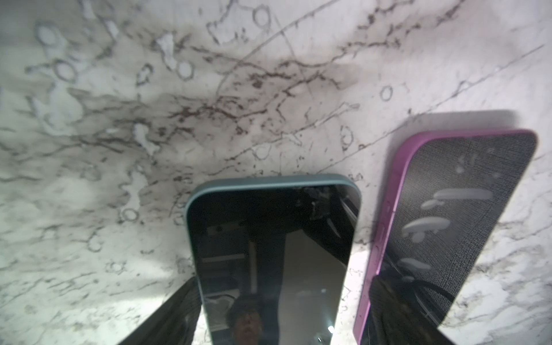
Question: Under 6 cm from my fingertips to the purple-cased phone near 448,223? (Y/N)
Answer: N

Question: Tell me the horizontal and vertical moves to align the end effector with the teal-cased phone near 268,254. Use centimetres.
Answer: In the plane perpendicular to the gripper's axis, the tool must move to align with the teal-cased phone near 268,254 by 0.6 cm left and 2.0 cm up.

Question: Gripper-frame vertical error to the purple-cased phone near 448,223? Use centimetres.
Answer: The up/down offset of the purple-cased phone near 448,223 from the tool axis, in the gripper's own frame, is 2.3 cm up.

